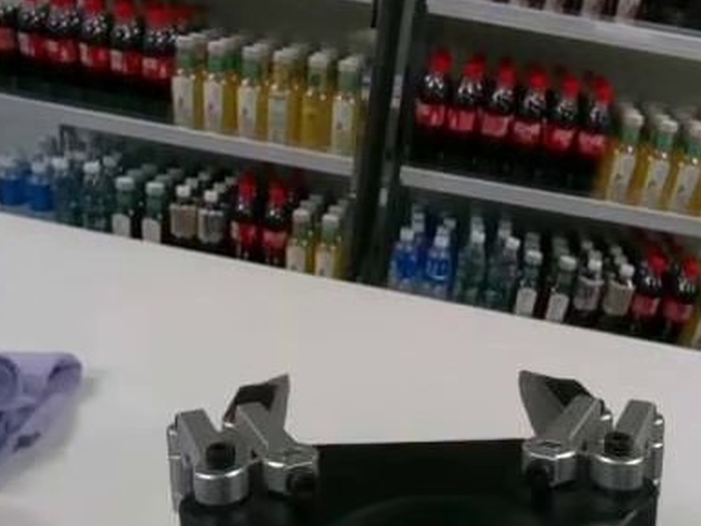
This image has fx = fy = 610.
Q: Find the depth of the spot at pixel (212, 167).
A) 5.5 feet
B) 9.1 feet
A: A
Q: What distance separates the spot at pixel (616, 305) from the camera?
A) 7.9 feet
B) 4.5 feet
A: B
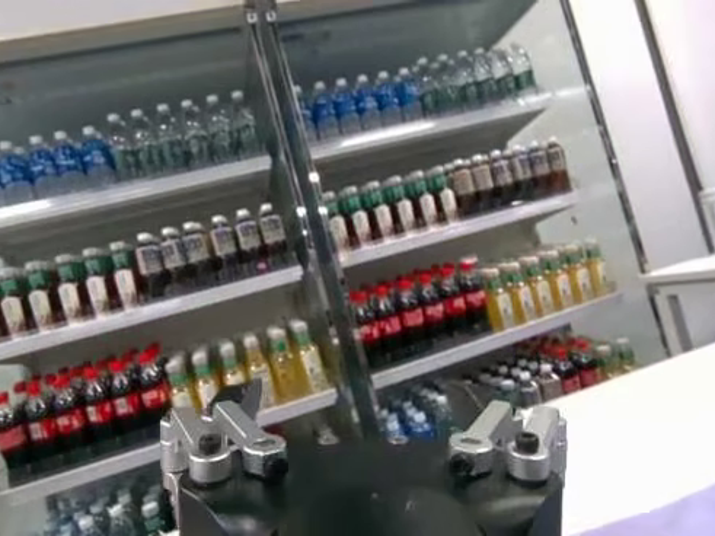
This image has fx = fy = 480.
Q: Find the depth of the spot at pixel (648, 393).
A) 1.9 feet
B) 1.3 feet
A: A
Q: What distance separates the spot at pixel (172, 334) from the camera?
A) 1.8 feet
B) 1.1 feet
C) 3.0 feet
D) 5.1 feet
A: D
